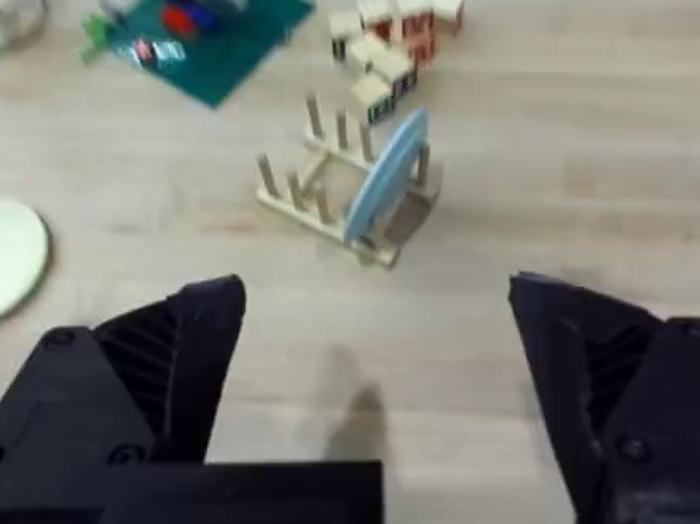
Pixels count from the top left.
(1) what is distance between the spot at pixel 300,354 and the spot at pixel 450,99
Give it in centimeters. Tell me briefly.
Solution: ~27 centimetres
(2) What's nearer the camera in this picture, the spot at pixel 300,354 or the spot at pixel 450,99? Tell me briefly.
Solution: The spot at pixel 300,354, I think.
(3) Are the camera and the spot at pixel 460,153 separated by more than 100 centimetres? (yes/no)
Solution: no
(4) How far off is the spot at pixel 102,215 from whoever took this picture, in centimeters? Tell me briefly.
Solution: Approximately 50 centimetres.
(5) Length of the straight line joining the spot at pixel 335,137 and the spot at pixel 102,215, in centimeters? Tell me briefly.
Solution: Roughly 21 centimetres in a straight line.
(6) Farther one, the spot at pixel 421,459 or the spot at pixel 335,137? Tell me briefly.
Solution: That would be the spot at pixel 335,137.
